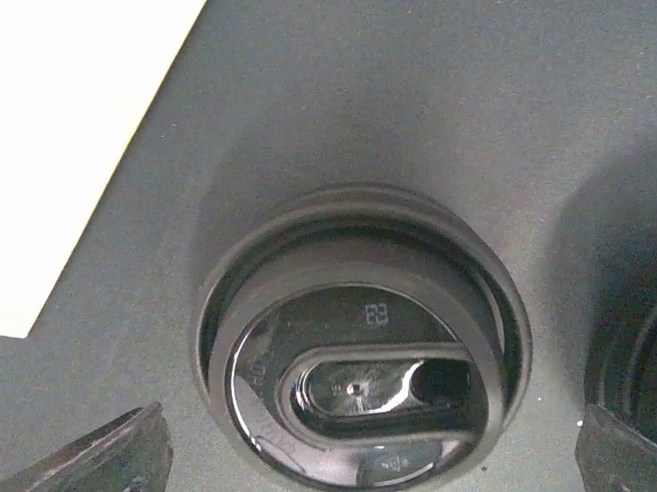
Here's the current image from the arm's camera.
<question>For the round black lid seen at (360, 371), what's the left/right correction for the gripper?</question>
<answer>Left by 0.003 metres.</answer>
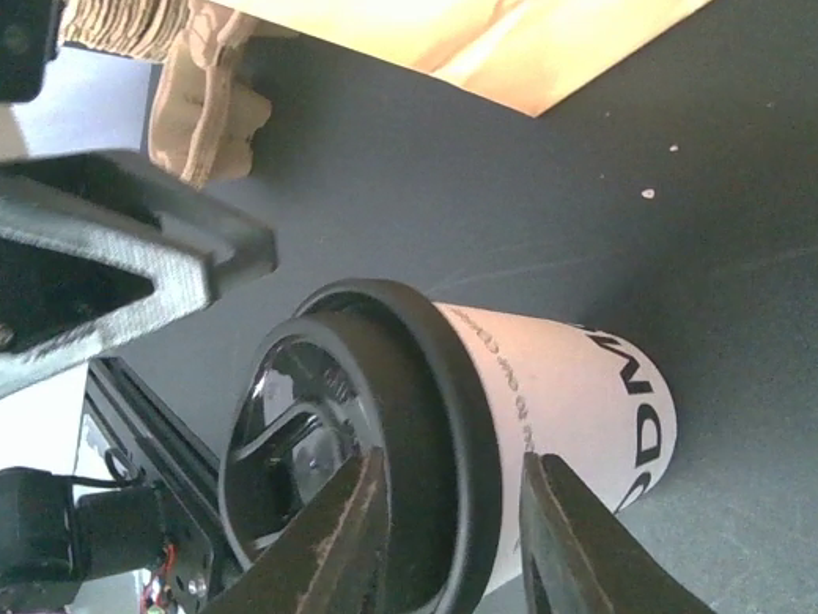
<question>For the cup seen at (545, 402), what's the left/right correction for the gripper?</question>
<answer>Right by 0.022 metres.</answer>
